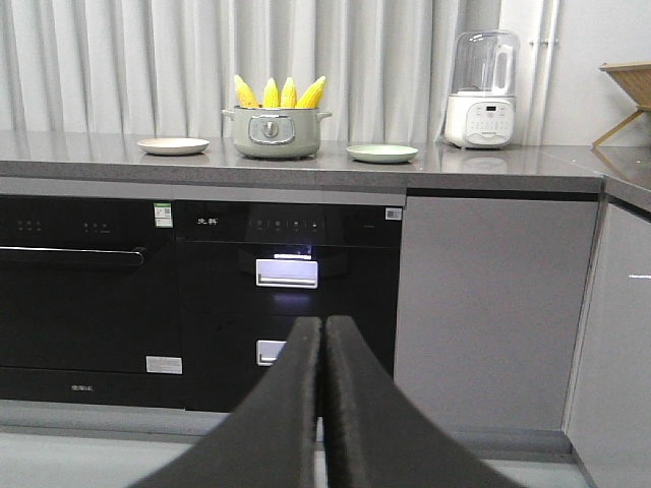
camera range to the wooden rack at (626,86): 1.6m
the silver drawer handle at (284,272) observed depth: 1.3m
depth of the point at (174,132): 1.9m
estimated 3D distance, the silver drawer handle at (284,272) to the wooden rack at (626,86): 1.2m
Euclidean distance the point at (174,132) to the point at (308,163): 0.8m
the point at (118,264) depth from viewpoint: 1.3m
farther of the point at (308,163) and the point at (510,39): The point at (510,39)
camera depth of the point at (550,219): 1.2m
